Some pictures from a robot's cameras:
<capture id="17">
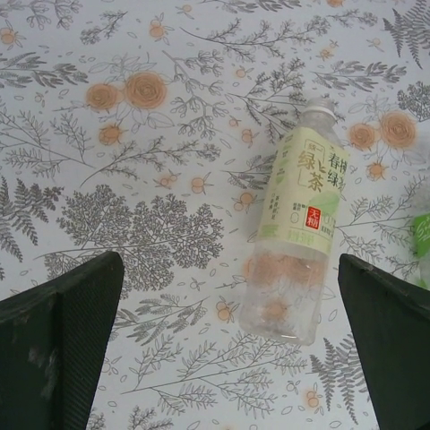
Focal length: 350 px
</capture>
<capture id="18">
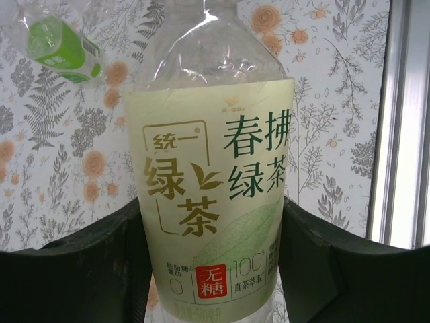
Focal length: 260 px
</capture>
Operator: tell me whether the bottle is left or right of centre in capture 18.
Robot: left
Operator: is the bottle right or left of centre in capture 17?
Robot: right
